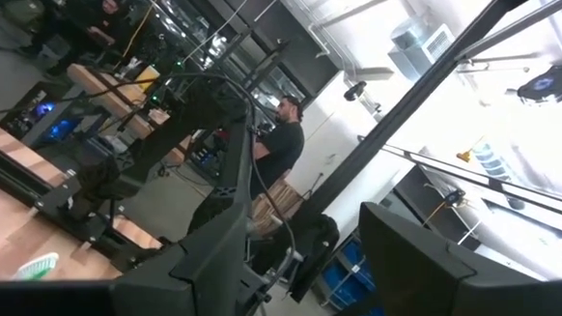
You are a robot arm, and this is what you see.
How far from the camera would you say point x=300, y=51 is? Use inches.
About 202.3 inches

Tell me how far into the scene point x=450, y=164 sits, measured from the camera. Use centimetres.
About 322.8 centimetres

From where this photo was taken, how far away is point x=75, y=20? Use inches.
About 139.2 inches

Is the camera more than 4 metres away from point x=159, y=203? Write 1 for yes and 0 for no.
0

